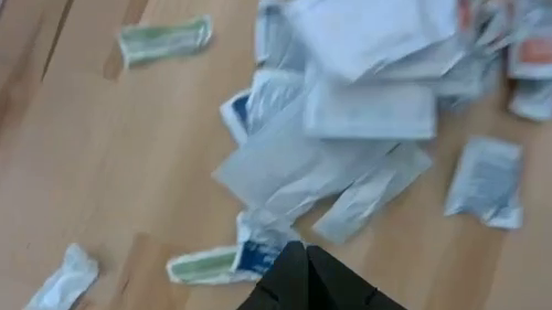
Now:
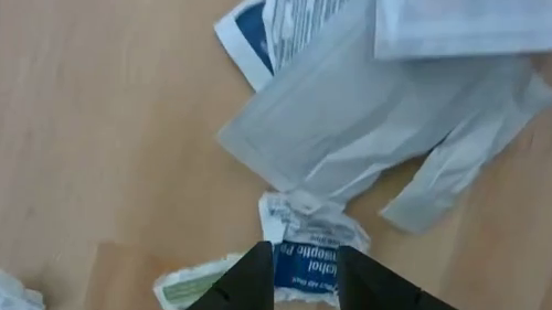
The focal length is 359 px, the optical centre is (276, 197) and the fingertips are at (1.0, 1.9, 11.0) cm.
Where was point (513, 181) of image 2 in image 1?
[405, 215]
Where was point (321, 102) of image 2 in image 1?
[275, 157]
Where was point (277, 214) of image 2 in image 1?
[246, 224]
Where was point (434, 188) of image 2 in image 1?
[346, 214]
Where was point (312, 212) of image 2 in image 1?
[268, 224]
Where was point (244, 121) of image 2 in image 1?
[230, 165]
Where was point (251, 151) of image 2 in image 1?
[233, 184]
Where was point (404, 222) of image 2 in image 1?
[329, 234]
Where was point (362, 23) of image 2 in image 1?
[298, 115]
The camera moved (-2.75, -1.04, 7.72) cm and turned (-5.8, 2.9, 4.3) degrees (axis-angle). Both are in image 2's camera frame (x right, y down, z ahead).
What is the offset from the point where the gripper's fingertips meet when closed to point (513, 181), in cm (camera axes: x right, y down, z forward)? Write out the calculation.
Match in image 1: (405, 215)
Lens distortion: small
Without the rotation = (405, 215) rotated by (5.8, -2.9, -4.3) degrees = (385, 170)
Parallax in x = 385 − 513 = -128 px
Pixels from centre = 385 − 276 = 109 px
Depth = (focal length × move right − pixels from centre × move ahead) / parallax = (359 × (-2.75) − 109 × 7.72) / (-128) = (-987.25 − 841.48) / (-128) = -1828.73 / (-128) = 14.3 cm
Right of the camera ≈ 9.6 cm
Down from the camera ≈ -0.7 cm
From the fingertips = (right, down, depth) − fingertips = (9.6, -0.7, 14.3) − (1.0, 1.9, 11.0) = (8.6, -2.6, 3.3) cm
Would the fingertips close on that exact spot? no
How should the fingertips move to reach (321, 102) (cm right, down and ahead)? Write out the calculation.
Match in image 1: (275, 157)
Lens distortion: small
Without the rotation = (275, 157) rotated by (5.8, -2.9, -4.3) degrees = (252, 120)
Parallax in x = 252 − 321 = -69 px
Pixels from centre = 252 − 276 = -24 px
Depth = (focal length × move right − pixels from centre × move ahead) / parallax = (359 × (-2.75) − (-24) × 7.72) / (-69) = (-987.25 − (-185.28)) / (-69) = -801.97 / (-69) = 11.6 cm
Right of the camera = (x − centre x) × depth / focal length = (321 − 276) × 11.6 / 359 = 1.5 cm
Down from the camera = (y − centre y) × depth / focal length = (102 − 197) × 11.6 / 359 = -3.1 cm
From the fingertips = (right, down, depth) − fingertips = (1.5, -3.1, 11.6) − (1.0, 1.9, 11.0) = (0.5, -5.0, 0.6) cm
Would the fingertips close on that exact spot? no
